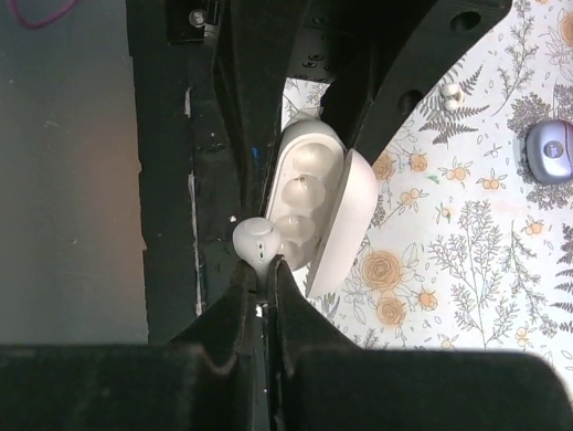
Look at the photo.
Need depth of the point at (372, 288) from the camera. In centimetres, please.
44.0
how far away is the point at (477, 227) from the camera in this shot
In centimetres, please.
44.6
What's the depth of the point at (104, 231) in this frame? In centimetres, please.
43.9
